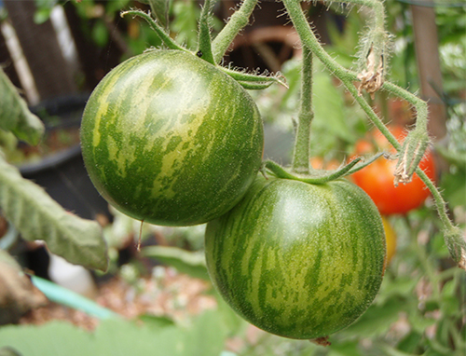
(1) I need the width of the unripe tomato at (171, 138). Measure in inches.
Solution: 2.2 in.
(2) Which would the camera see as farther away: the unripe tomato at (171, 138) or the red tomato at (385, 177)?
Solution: The red tomato.
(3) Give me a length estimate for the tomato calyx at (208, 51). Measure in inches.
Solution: 2.2 in.
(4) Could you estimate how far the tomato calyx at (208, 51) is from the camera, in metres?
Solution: 0.225 m.
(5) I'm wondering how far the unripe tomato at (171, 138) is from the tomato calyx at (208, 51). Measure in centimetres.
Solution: 3.1 cm.
